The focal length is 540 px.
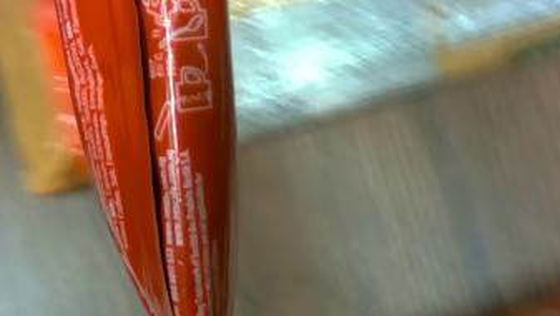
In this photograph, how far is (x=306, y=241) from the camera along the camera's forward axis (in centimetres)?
22.1

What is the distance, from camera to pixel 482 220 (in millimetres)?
222

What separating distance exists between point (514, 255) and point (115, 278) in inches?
6.31

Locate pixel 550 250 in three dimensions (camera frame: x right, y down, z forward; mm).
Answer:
(103, 36, 221)

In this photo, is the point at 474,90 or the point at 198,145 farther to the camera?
the point at 474,90

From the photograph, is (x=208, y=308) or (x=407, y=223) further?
(x=407, y=223)

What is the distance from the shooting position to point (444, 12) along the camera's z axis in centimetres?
20.2

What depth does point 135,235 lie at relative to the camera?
0.078 meters

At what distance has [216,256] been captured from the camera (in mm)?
78

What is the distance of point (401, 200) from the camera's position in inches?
8.81

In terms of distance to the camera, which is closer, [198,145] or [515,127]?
[198,145]

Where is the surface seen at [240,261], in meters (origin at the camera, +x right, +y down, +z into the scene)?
(-0.017, 0.043, 0.220)

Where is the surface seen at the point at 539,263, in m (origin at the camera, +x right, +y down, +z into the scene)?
(0.099, 0.041, 0.220)

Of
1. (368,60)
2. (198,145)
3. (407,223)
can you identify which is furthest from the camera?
(407,223)

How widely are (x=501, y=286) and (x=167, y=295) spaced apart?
0.579 feet

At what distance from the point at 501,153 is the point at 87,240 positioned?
17.3 cm

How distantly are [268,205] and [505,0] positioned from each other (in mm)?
113

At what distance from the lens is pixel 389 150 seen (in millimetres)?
227

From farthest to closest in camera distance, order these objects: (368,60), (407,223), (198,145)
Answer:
(407,223), (368,60), (198,145)

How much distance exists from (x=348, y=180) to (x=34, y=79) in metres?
0.132

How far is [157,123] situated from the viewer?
0.247 feet

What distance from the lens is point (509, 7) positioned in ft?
0.666

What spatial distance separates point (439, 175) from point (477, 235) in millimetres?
27
